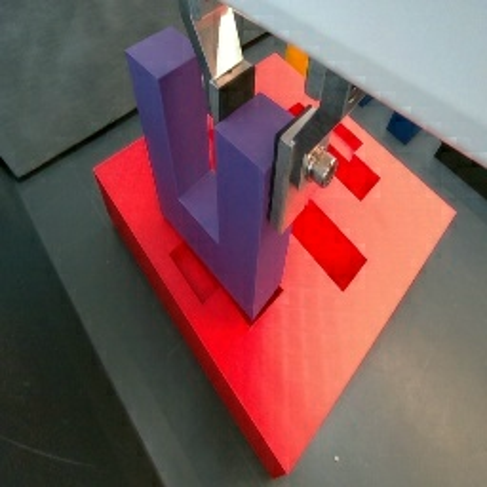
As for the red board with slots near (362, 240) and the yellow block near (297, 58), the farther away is the yellow block.
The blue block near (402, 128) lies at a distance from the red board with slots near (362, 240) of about 20.0 centimetres.
